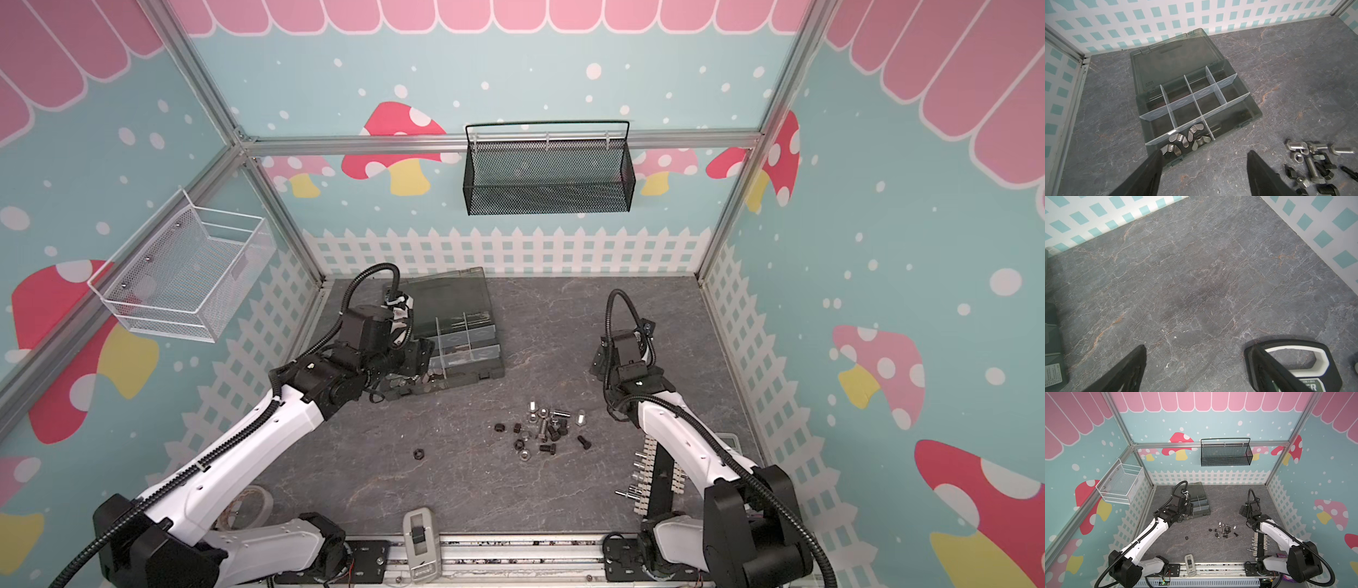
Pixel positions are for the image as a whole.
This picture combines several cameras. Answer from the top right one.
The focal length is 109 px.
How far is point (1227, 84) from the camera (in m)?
0.360
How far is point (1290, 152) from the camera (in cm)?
29.6
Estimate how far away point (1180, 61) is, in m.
0.414
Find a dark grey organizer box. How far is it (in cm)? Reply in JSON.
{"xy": [1240, 108], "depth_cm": 34.0}
